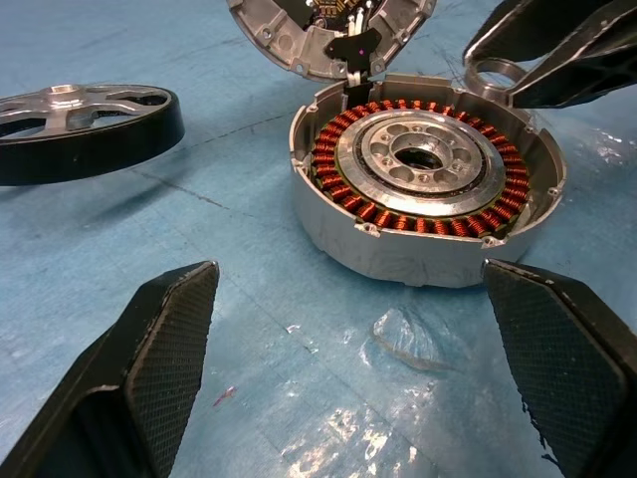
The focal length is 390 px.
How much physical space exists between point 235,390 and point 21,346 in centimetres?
7.2

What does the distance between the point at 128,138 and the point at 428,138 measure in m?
0.111

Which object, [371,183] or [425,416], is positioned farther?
[371,183]

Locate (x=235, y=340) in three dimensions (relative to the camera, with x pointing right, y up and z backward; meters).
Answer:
(-0.028, -0.031, -0.125)

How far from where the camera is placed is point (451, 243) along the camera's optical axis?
0.369 feet

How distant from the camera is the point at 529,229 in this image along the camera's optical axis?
11.7cm

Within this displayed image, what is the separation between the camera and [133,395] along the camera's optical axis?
0.198ft

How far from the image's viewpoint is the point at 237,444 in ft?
0.349

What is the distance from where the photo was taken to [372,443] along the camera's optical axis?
10.7 centimetres

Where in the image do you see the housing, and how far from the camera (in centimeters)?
(427,168), 14.9 centimeters

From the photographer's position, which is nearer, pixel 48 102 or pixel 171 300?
pixel 171 300

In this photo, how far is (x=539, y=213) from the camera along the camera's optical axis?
128 mm

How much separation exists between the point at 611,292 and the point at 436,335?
0.228 feet

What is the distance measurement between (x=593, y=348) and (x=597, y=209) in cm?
13.1

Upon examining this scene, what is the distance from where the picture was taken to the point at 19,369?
11.8cm

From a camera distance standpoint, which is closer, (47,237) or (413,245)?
(413,245)

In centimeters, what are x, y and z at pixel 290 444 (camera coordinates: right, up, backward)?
(-0.9, -5.5, -10.7)

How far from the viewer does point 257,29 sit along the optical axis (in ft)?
0.493
